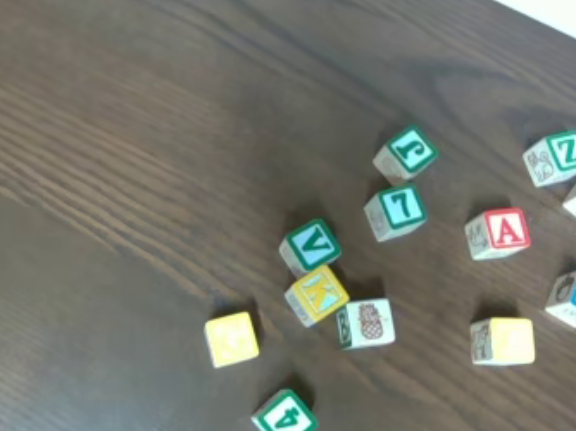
Q: is the yellow cube near (230, 330) thinner than 6 centimetres across
A: Yes.
Q: Compute the depth of the yellow cube near (230, 330) in camera coordinates. I need it in cm.
A: The depth is 37.3 centimetres.
